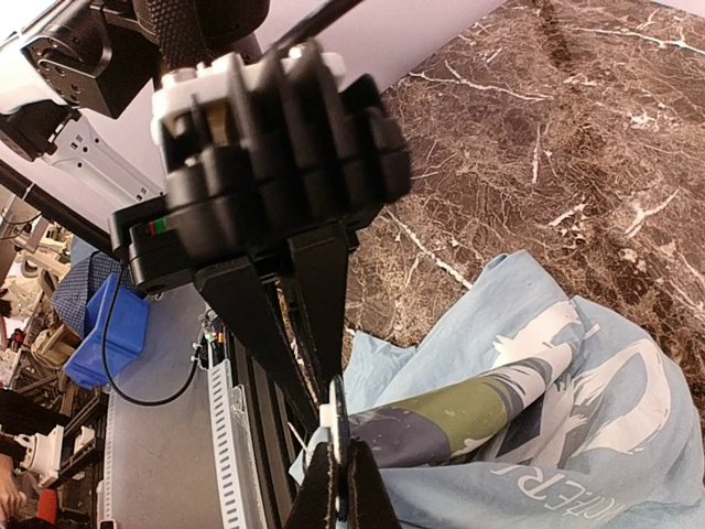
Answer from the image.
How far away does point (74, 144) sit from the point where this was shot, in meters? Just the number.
0.334
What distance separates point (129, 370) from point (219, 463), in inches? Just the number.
16.0
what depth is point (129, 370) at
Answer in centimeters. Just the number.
67.7
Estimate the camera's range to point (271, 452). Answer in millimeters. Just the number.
362
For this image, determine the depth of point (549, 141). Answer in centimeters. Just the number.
34.4
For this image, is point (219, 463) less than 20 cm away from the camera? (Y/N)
N.
